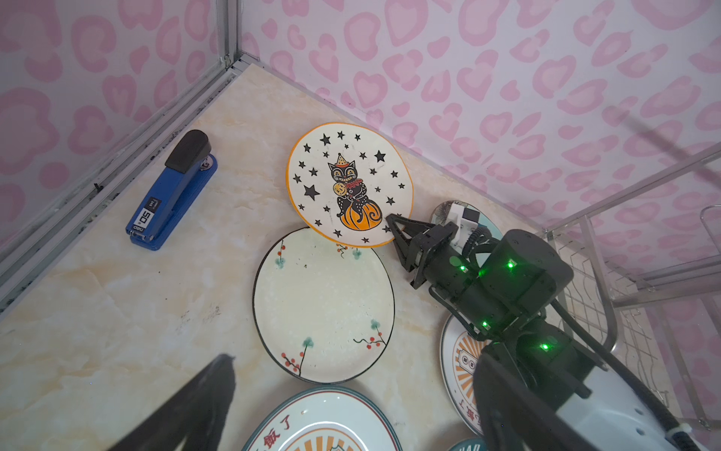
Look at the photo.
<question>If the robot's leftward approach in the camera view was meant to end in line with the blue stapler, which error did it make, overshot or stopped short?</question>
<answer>Stopped short.</answer>
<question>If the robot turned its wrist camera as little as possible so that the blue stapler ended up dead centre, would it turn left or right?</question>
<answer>Left.</answer>
